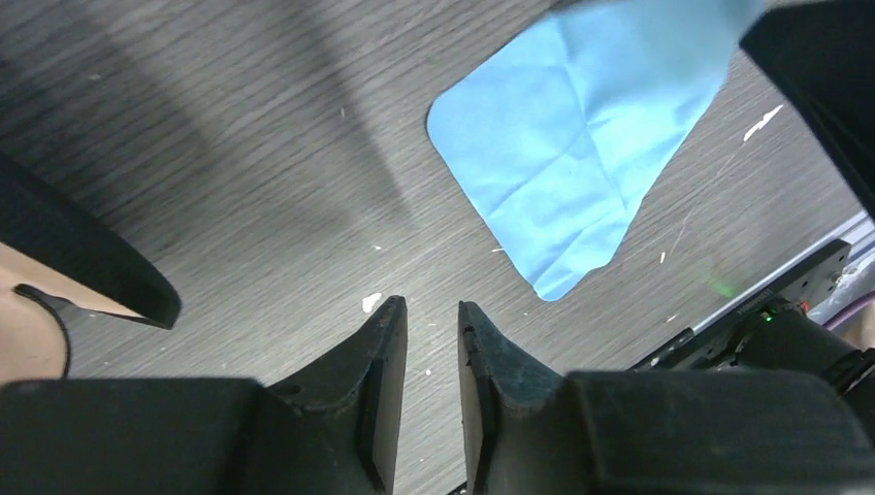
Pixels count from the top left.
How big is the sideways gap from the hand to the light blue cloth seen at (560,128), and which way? 5.4 centimetres to the right, roughly.
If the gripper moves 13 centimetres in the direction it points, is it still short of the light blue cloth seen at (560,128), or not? no
